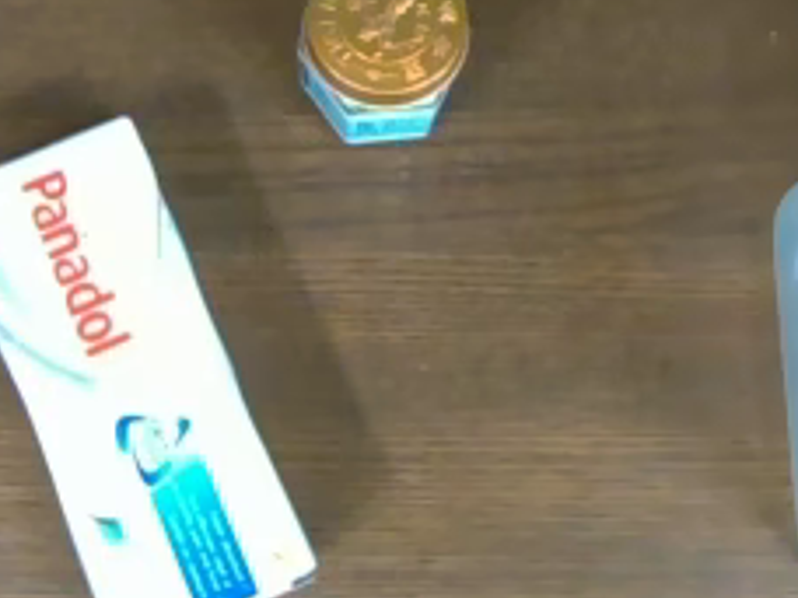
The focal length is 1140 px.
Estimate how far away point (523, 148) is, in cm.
32.1
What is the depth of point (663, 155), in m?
0.325
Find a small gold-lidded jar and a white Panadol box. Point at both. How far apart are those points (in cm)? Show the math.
Small gold-lidded jar: at (386, 40), depth ≈ 27.1 cm
White Panadol box: at (120, 389), depth ≈ 26.5 cm
Gap in the image plane ≈ 10.3 cm
Depth gap = 27.1 - 26.5 = 0.6 cm
Total distance = sqrt(gap in the image plane^2 + depth gap^2) = sqrt(10.3^2 + 0.6^2) = 10.3 cm
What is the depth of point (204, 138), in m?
0.313
